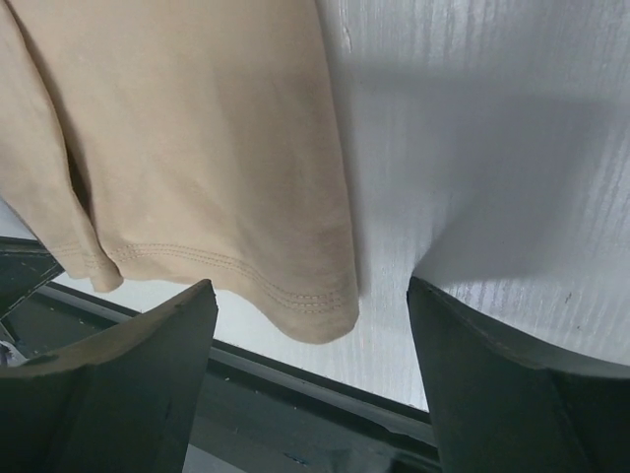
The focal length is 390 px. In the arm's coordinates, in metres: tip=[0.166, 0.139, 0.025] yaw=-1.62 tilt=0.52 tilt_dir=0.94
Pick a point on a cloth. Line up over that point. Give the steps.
Cloth: at (189, 108)
Where the gripper would land: (314, 284)
Gap right in the picture ≈ -0.058 m
Gap up in the picture ≈ 0.058 m
Picture right, in the arm's axes = (cos(yaw), sin(yaw)) = (cos(-1.62), sin(-1.62)) = (-0.049, -0.999)
Picture up, in the arm's axes = (-sin(yaw), cos(yaw)) = (0.999, -0.049)
Move = gap right × picture right + gap up × picture up = -0.058 × (-0.049, -0.999) + 0.058 × (0.999, -0.049) = (0.061, 0.055) m
New position = tip + move = (0.166, 0.139) + (0.061, 0.055) = (0.227, 0.194) m
Length of the move = √(0.061² + 0.055²) = 0.082 m
Lined up already (within 0.02 m)? 0.082 ≥ 0.02, so no
